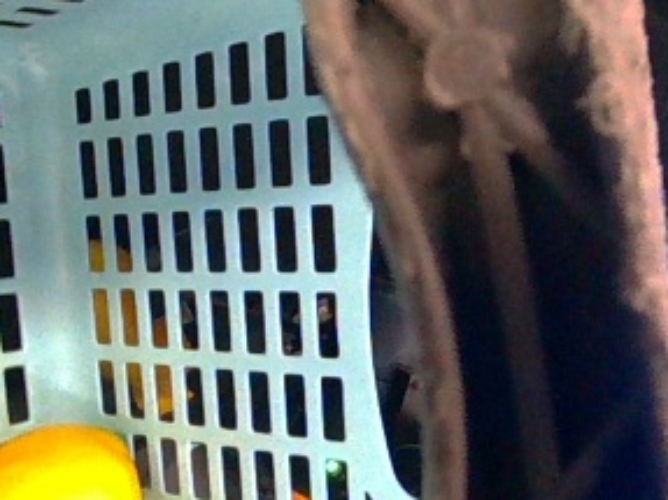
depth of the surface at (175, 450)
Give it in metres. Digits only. 0.32
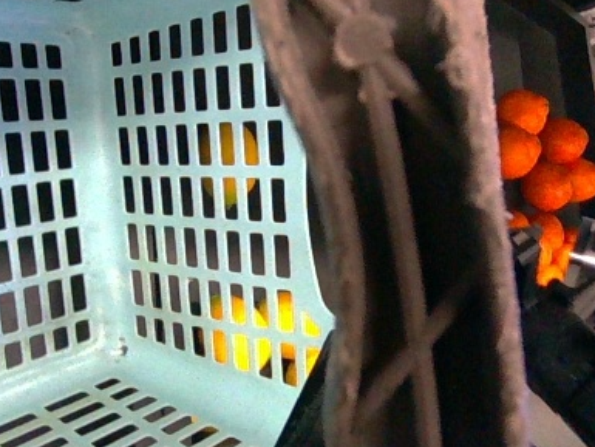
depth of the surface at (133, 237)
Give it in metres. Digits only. 0.36
